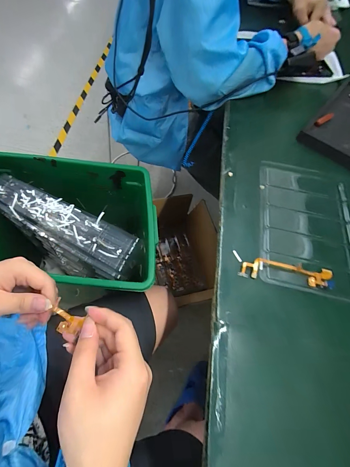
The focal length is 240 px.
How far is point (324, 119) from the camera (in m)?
0.50
